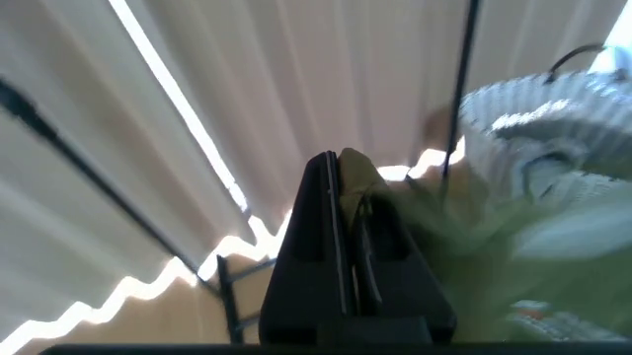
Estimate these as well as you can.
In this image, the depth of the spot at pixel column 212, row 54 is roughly 0.677 meters.
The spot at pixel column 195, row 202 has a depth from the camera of 0.965 meters.
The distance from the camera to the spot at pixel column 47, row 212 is 0.748 meters.
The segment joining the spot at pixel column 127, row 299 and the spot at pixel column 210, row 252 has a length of 0.329 meters.
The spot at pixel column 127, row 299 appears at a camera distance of 1.107 meters.
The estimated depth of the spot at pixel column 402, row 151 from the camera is 1.113 meters.
